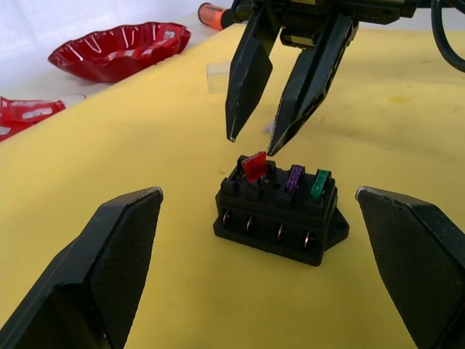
Output the position of the tilted red fuse relative to the camera: x, y, z in millimeters, axes x right, y down, z forward.
(13, -3, 164)
